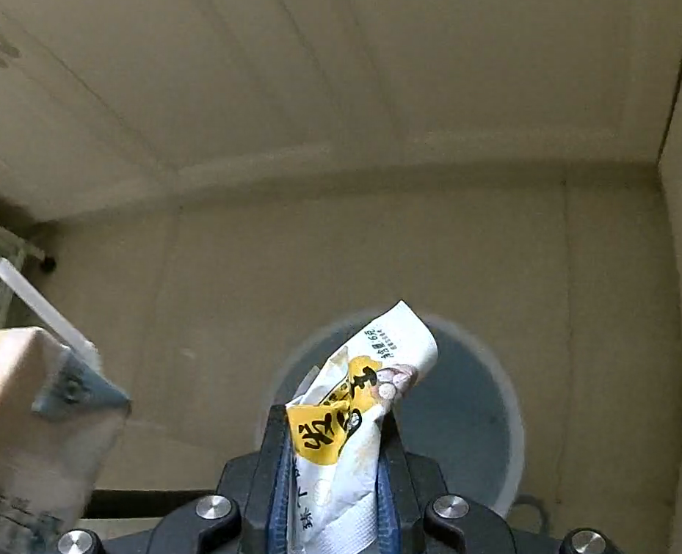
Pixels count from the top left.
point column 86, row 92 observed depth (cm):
58.4
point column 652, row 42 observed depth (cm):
37.0
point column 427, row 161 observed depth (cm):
70.2
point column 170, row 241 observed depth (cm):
97.6
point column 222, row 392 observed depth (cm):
80.1
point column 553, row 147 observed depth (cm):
60.8
